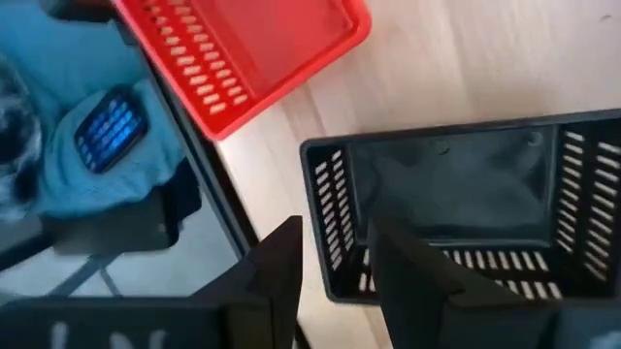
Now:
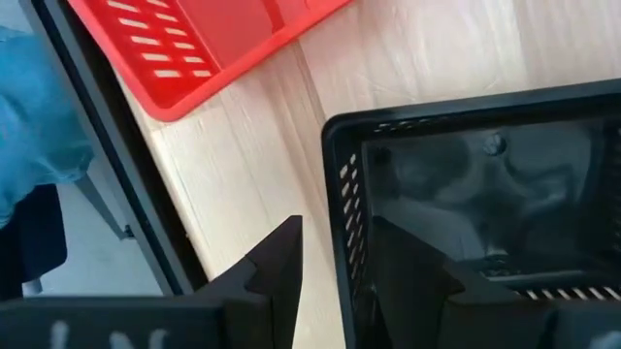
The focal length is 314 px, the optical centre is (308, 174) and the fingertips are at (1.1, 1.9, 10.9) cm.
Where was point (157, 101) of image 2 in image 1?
[212, 129]
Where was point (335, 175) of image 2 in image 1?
[310, 178]
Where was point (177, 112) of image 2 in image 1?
[224, 135]
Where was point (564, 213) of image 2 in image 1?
[506, 195]
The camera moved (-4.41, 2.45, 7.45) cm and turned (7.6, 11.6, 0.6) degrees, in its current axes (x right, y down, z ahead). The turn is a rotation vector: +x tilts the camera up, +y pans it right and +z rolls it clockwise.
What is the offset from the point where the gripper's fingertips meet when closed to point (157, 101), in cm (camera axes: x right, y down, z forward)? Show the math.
Match in image 1: (212, 129)
Lens distortion: small
Without the rotation = (212, 129) rotated by (-7.6, -11.6, -0.6) degrees = (138, 170)
Parallax in y = 170 - 101 = 69 px
Pixels from centre = 170 - 174 = -4 px
Depth = (focal length * move down - pixels from centre * move ahead) / parallax = (314 * 2.45 - (-4) * 7.45) / 69 = (769.3 - (-29.8)) / 69 = 799.1 / 69 = 11.6 cm
Right of the camera = (x - centre x) * depth / focal length = (157 - 308) * 11.6 / 314 = -5.6 cm
Down from the camera = (y - centre y) * depth / focal length = (101 - 174) * 11.6 / 314 = -2.7 cm
Offset = (right, down, depth) - fingertips = (-5.6, -2.7, 11.6) - (1.1, 1.9, 10.9) = (-6.7, -4.6, 0.7) cm
Would the fingertips close on that exact spot? no
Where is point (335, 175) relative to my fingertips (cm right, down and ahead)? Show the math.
Match in image 1: (310, 178)
Lens distortion: small
Without the rotation = (310, 178) rotated by (-7.6, -11.6, -0.6) degrees = (245, 221)
Parallax in x = 245 - 335 = -90 px
Pixels from centre = 245 - 308 = -63 px
Depth = (focal length * move right - pixels from centre * move ahead) / parallax = (314 * (-4.41) - (-63) * 7.45) / (-90) = (-1384.74 - (-469.35)) / (-90) = -915.39 / (-90) = 10.2 cm
Right of the camera = (x - centre x) * depth / focal length = (335 - 308) * 10.2 / 314 = 0.9 cm
Down from the camera = (y - centre y) * depth / focal length = (175 - 174) * 10.2 / 314 = 0.0 cm
Offset = (right, down, depth) - fingertips = (0.9, 0.0, 10.2) - (1.1, 1.9, 10.9) = (-0.2, -1.9, -0.7) cm
Would the fingertips close on that exact spot? no
